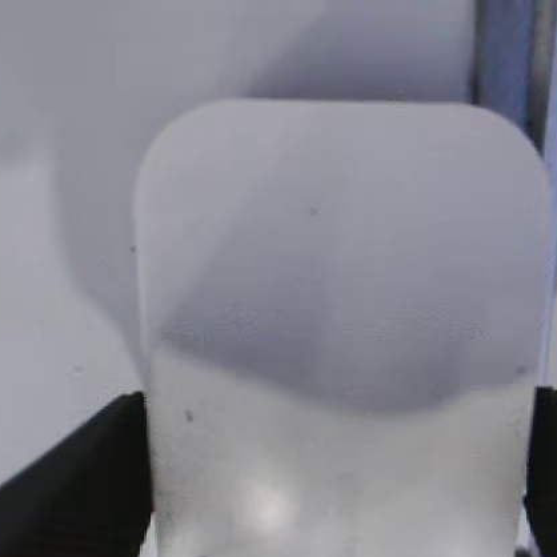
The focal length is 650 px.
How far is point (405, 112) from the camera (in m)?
0.103
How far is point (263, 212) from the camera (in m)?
0.101
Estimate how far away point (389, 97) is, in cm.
12.4
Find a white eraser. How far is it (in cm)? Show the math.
Location: (340, 267)
Endpoints: (149, 369), (536, 369)
Span in pixels = 536 - 149 = 387 px
True span ~ 6.3 cm
Distance from the camera = focal length * true span / span in pixels = 650 * 6.3 / 387 = 10.6 cm
